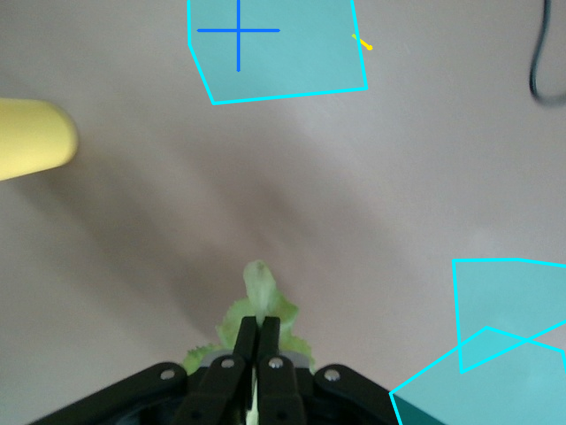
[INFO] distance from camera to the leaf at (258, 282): 16.2 cm
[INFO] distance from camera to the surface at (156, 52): 29.9 cm
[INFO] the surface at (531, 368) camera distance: 39.1 cm
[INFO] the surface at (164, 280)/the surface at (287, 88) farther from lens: The surface at (164, 280)
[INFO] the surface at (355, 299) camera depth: 36.7 cm
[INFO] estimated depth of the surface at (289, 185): 33.3 cm
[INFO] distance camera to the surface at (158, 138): 32.1 cm
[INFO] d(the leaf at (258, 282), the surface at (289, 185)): 18.1 cm
